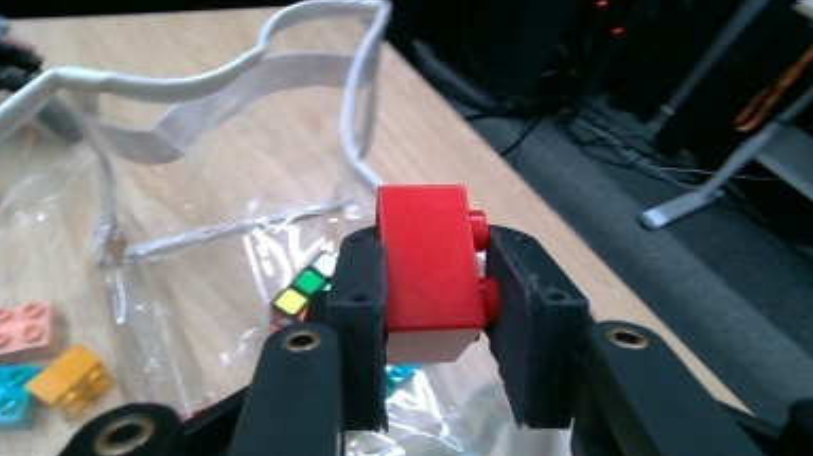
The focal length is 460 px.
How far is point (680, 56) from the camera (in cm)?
192.8
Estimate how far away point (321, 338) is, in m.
0.068
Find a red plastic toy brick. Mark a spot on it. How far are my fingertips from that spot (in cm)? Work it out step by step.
Where the fingertips would meet: at (432, 258), depth ~ 11.2 cm
Red plastic toy brick: at (18, 342), depth ~ 27.2 cm
Forward = object depth - fingertip depth = 27.2 - 11.2 = 16.0 cm
Right of the fingertips ~ -23.3 cm
Down from the fingertips ~ 5.9 cm
Distance = sqrt(forward**2 + right**2 + down**2) = sqrt(16.0**2 + (-23.3)**2 + 5.9**2) = 28.9 cm
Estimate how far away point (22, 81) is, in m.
0.359
